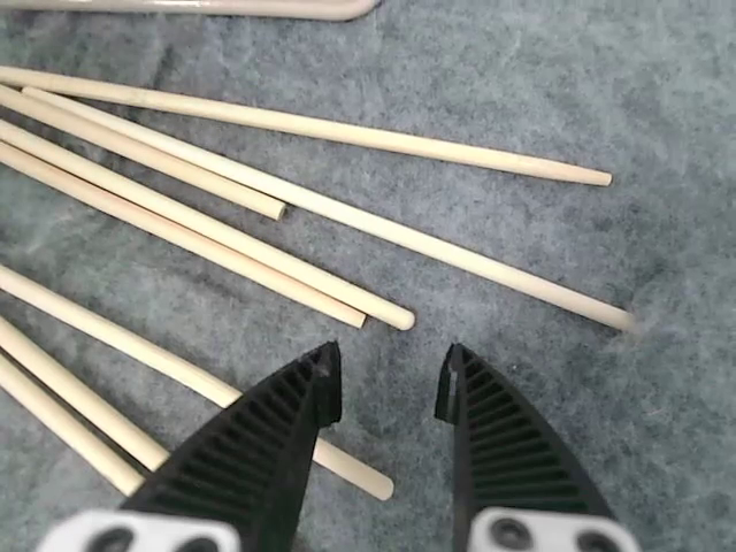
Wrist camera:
### Give me the depth of point [290, 408].
A. 105 mm B. 73 mm C. 151 mm
A

### How much distance separates the camera from point [413, 395]?
A. 147 mm B. 77 mm C. 21 mm D. 41 mm
A

### Which is closer to where the photo was taken from, point [51, 404] or point [384, 39]?
A. point [384, 39] B. point [51, 404]
B

### How far apart, point to point, are point [161, 83] and point [288, 400]?
A. 169 mm B. 118 mm
B

### Quick one: point [161, 83] nearer the lens than point [288, 400]?
A. No B. Yes
A

### distance from camera to point [706, 389]?
A. 682 mm B. 148 mm C. 1462 mm D. 318 mm
B

### Please determine how far apart point [413, 395] and point [706, 389] are.
A. 84 mm B. 152 mm C. 46 mm
A

